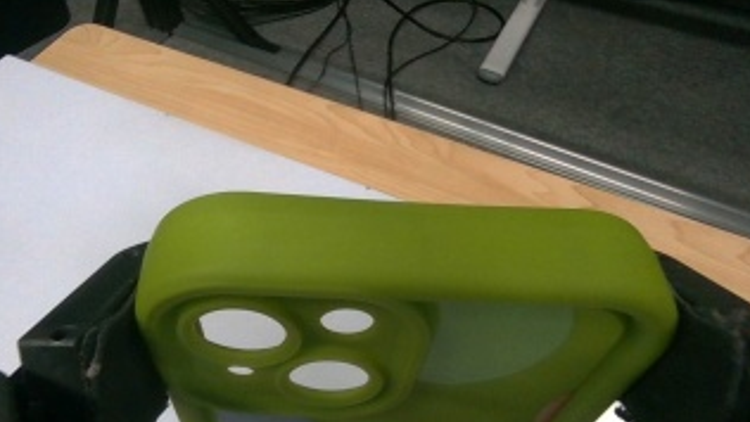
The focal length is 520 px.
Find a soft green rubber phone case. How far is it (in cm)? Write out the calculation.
Pixel: (397, 342)
Endpoints: (152, 353), (633, 378)
Apparent size = √((633 - 152)² + (378 - 353)²) = 482 px
Physical size ≈ 7.2 cm
Distance from the camera = focal length · physical size / apparent size = 520 · 7.2 / 482 = 7.8 cm
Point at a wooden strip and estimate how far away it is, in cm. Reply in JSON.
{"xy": [426, 169], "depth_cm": 45.5}
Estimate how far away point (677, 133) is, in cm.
130.2
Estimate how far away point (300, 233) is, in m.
0.067
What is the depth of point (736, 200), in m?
1.192
